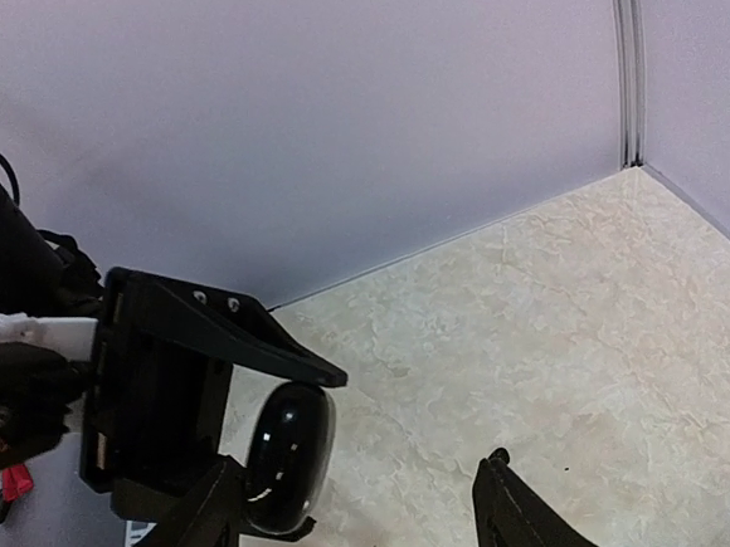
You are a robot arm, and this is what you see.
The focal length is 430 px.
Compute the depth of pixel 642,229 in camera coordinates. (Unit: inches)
~19.3 inches

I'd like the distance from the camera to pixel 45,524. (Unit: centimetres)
~42.8 centimetres

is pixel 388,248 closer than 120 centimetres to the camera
yes

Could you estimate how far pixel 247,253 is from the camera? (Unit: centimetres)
~61.3 centimetres

